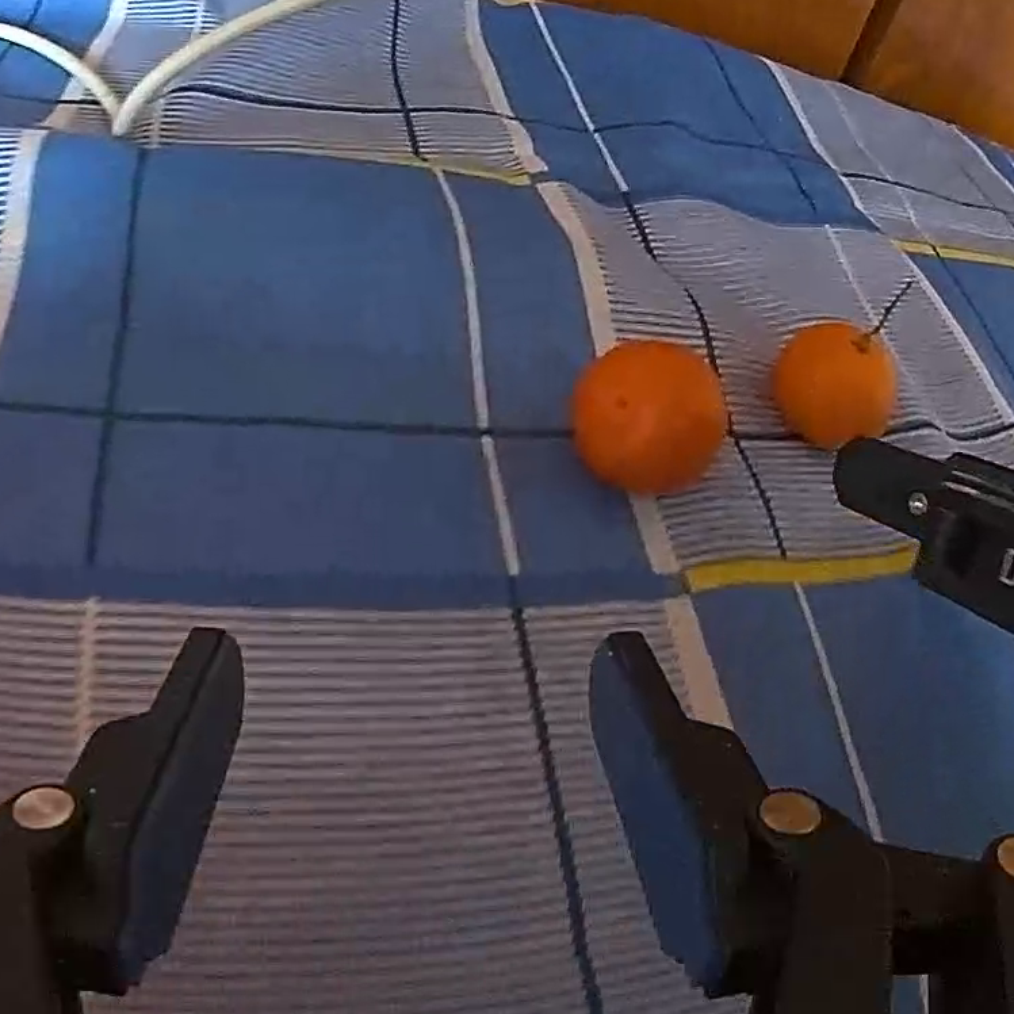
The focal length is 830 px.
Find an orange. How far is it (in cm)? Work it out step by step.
Position in the image: (650, 417)
Edges: (571, 416), (727, 416)
Size in the image = 727 - 571 = 156 px
Physical size ≈ 3.9 cm
Depth = focal length × physical size / size in the image = 830 × 3.9 / 156 = 20.8 cm
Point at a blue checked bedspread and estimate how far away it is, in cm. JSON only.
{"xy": [33, 398], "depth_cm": 18.9}
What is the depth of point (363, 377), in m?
0.21
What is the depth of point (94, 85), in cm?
27.2
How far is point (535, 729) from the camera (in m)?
0.16
